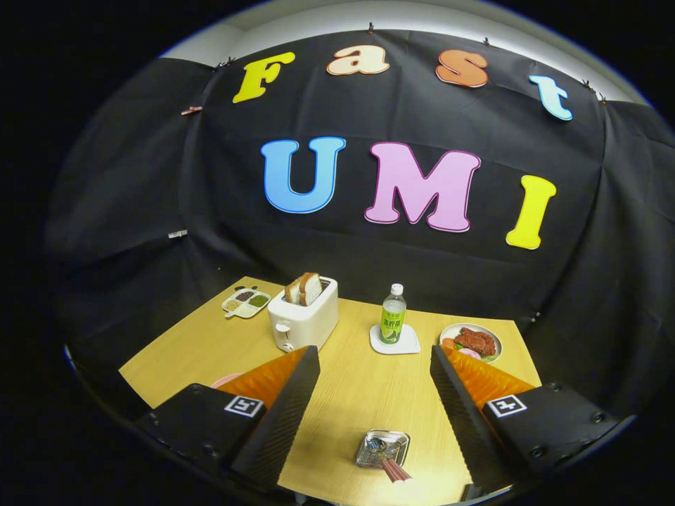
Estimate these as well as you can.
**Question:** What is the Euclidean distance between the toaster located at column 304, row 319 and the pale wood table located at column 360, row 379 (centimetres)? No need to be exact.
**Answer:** Approximately 21 cm.

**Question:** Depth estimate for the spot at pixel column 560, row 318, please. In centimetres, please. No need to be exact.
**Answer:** Approximately 55 cm.

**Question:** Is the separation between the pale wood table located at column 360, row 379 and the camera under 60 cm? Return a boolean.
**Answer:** True

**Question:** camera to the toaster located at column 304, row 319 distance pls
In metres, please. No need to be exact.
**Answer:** Approximately 0.50 m.

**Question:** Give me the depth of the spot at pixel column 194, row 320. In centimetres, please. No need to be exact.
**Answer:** Approximately 69 cm.

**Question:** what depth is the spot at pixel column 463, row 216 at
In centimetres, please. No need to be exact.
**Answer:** Approximately 64 cm.

